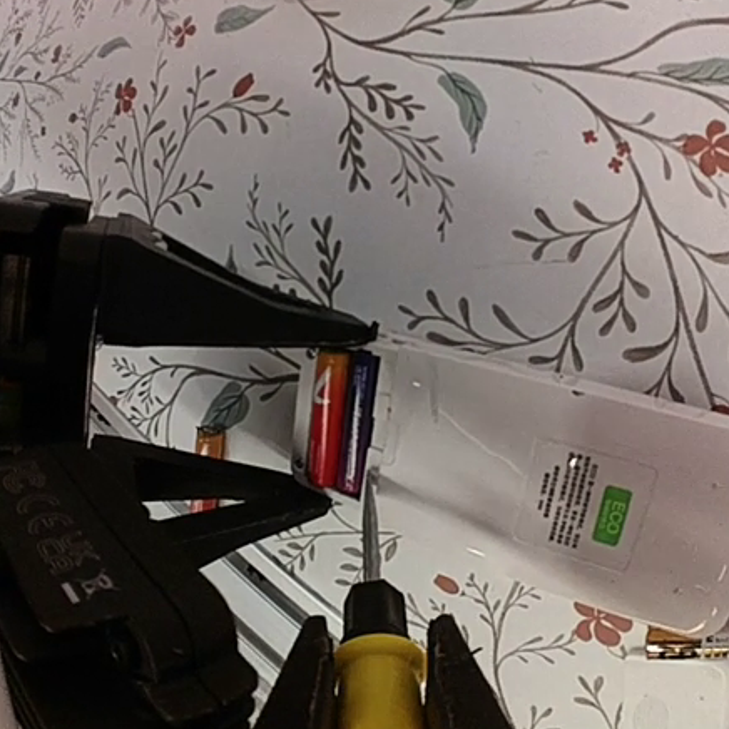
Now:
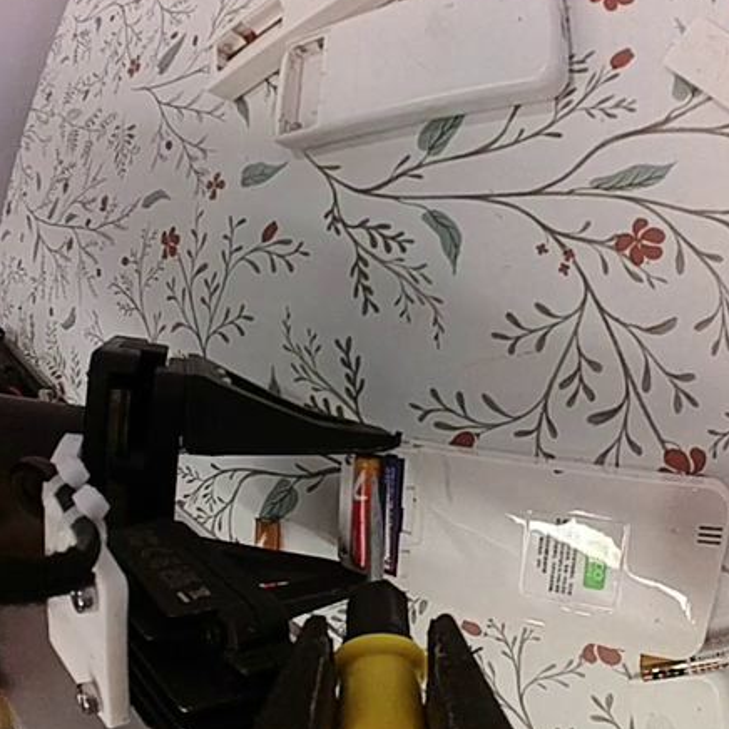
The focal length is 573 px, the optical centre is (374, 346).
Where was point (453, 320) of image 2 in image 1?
[466, 208]
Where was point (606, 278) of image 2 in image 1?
[667, 184]
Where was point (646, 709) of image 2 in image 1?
[640, 690]
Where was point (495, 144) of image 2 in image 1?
[542, 5]
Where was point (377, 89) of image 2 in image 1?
out of view
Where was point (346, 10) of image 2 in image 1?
out of view
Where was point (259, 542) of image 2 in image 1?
[200, 451]
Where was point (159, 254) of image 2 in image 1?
[111, 110]
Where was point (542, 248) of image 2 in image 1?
[590, 135]
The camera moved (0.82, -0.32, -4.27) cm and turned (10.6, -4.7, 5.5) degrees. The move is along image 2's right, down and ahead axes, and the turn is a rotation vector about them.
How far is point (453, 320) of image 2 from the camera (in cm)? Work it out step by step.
Same point in image 1: (466, 208)
Lens distortion: small
With the camera's turn undone = (466, 208) rotated by (-10.6, 4.7, -5.5) degrees = (503, 305)
Shift in x = 503 - 453 = 50 px
Pixels from centre = 503 - 374 = 129 px
Depth = (focal length · move right - pixels from centre · move ahead) / shift = (573 · 0.82 - 129 · (-4.27)) / 50 = (469.86 - (-550.83)) / 50 = 1020.69 / 50 = 20.4 cm
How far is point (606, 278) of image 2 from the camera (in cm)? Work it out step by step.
Same point in image 1: (667, 184)
Lens distortion: too large to triangulate
Depth ≈ 17.1 cm
